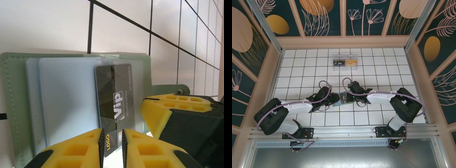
[request] depth of the black card at <113, 94>
Tell me briefly.
[reply] 138 millimeters.
[request] From the wrist camera's point of view, how high or low is the black card at <113, 94> relative to the gripper's aim? Answer in a sentence.
[reply] It's 2 millimeters up.
